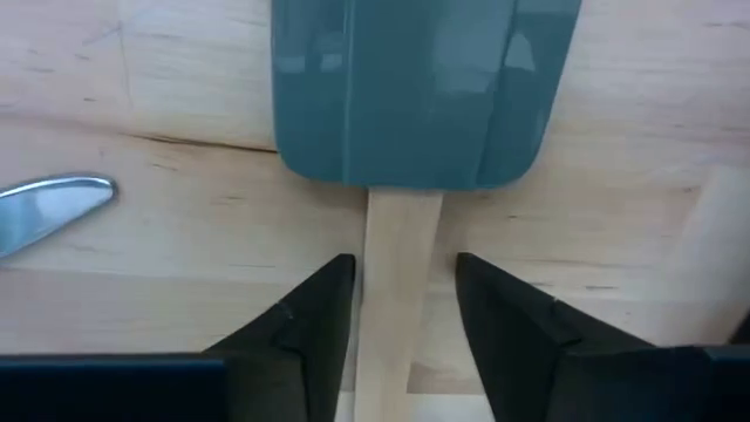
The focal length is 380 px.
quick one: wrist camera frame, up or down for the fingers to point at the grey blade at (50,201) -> To aim directly at the grey blade at (50,201), the end effector must shift, in its own camera frame, up.
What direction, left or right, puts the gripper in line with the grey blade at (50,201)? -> In the photo, the grey blade at (50,201) is found to the left of the gripper.
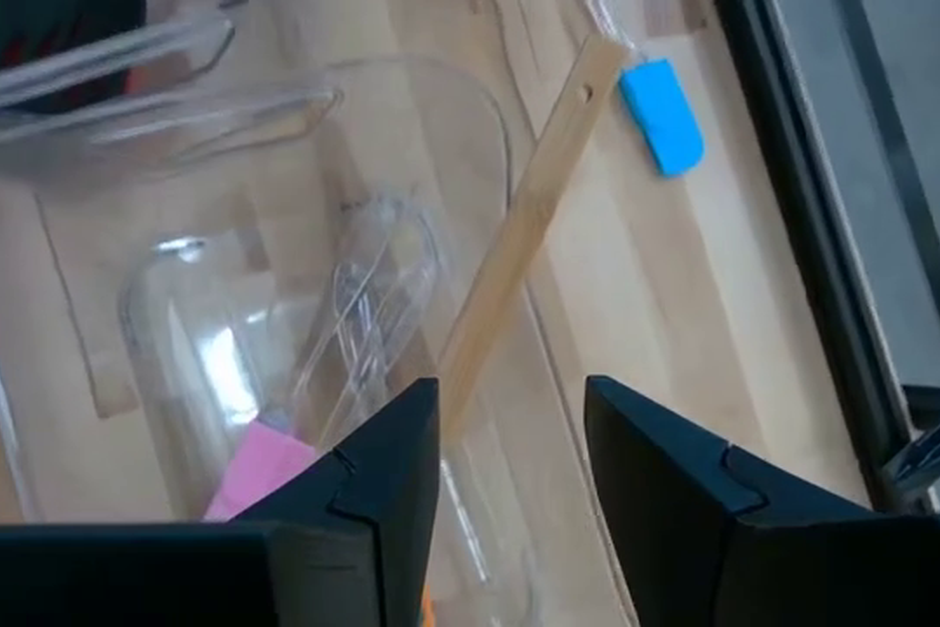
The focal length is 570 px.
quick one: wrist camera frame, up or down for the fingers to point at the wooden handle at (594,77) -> To aim directly at the wooden handle at (594,77), the end effector must shift, in its own camera frame, up.
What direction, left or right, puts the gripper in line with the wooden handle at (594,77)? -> In the photo, the wooden handle at (594,77) is found to the right of the gripper.
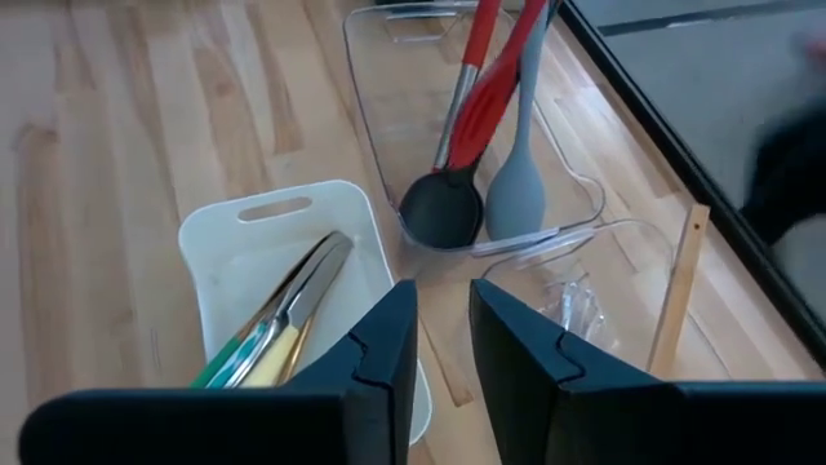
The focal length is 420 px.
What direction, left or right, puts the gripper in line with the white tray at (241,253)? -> In the photo, the white tray at (241,253) is found to the left of the gripper.
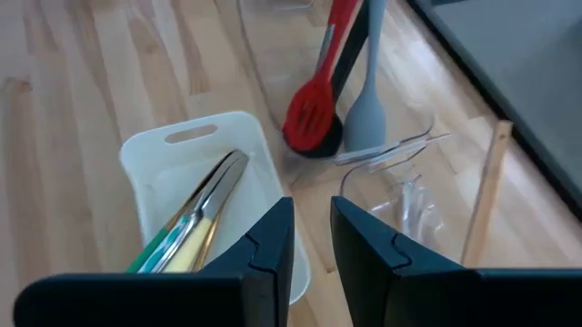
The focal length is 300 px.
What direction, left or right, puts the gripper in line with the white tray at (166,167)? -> In the photo, the white tray at (166,167) is found to the left of the gripper.
